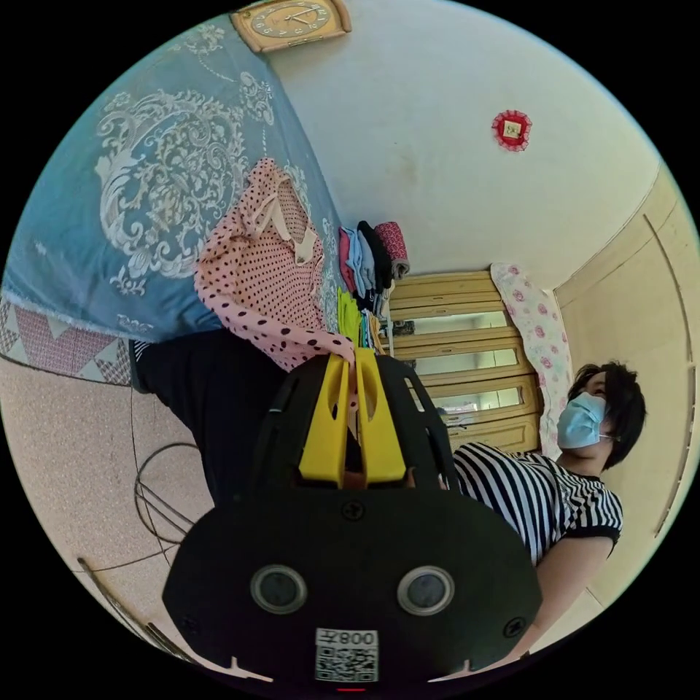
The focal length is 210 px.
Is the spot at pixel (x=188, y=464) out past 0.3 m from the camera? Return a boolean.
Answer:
True
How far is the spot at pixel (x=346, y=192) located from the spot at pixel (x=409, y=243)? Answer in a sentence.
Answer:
The distance is about 0.73 m.
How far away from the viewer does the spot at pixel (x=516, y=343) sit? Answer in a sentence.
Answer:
It's 1.65 m away.
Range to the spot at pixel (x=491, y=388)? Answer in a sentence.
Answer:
It's about 1.66 m away.
